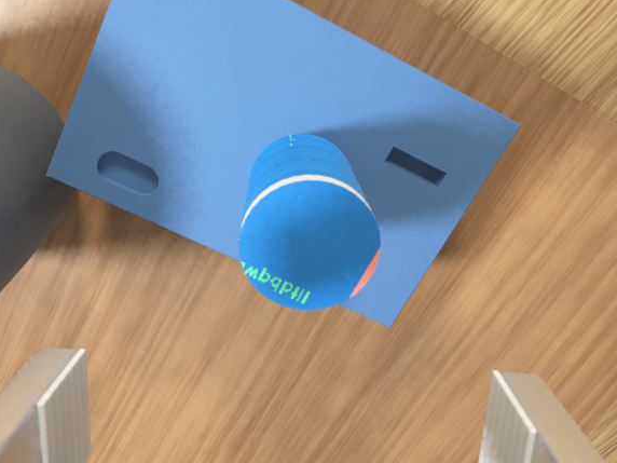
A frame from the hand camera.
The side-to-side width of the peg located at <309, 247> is 0.038m.
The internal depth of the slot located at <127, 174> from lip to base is 0.003m.
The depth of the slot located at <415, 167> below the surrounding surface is 0.007m.
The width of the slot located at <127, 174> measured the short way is 0.012m.
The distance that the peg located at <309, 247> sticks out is 0.056m.
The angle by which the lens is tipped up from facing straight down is 23 deg.
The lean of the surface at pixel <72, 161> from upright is 90 deg.
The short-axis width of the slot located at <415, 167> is 0.006m.
